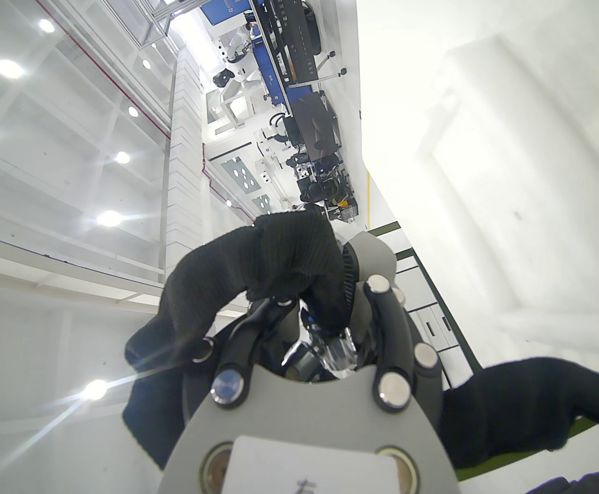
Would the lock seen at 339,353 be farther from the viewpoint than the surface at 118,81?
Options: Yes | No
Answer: No
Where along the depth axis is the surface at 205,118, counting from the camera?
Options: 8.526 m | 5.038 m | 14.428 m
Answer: 5.038 m
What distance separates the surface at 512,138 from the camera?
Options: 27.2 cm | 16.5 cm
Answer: 16.5 cm
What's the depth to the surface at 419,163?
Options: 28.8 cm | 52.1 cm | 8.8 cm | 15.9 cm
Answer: 28.8 cm
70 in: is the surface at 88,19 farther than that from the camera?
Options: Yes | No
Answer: Yes
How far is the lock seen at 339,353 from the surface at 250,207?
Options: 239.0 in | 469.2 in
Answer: 239.0 in
